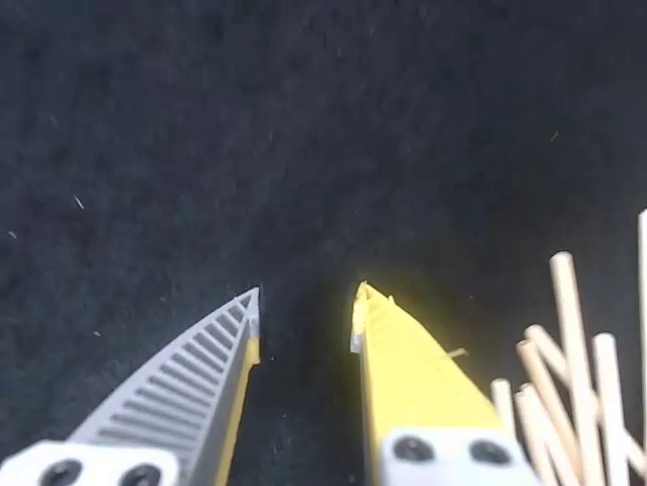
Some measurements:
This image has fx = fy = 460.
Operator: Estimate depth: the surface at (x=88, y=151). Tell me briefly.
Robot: It's about 0.148 m away.
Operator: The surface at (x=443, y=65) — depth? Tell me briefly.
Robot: Somewhere near 0.159 m.
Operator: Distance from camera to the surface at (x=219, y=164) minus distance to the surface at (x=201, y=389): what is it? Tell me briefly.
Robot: The surface at (x=219, y=164) is 0.061 m farther back.
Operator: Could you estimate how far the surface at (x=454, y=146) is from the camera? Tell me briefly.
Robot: Its depth is about 0.159 m.
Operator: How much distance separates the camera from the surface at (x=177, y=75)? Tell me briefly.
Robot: Around 0.151 m.
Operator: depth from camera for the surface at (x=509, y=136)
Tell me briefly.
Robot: Roughly 0.161 m.
